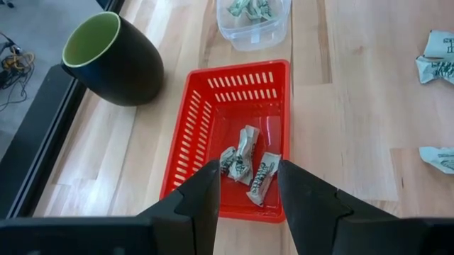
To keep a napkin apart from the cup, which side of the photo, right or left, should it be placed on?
right
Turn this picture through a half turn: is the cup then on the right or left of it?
right
